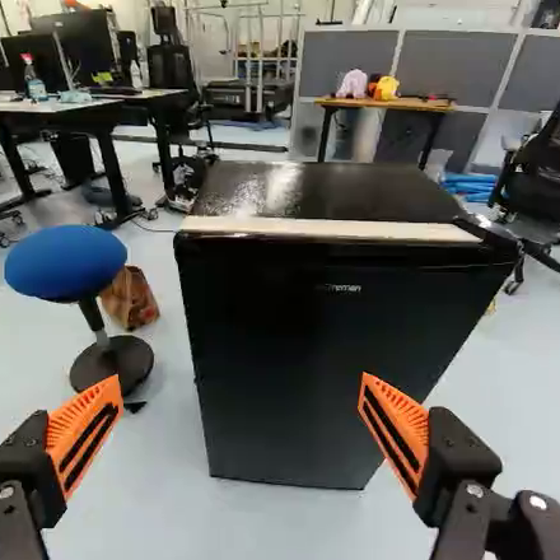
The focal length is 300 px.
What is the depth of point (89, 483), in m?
0.92
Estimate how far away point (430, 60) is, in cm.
234.5
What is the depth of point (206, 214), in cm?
47.8
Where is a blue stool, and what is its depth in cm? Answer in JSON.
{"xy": [63, 262], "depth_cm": 76.1}
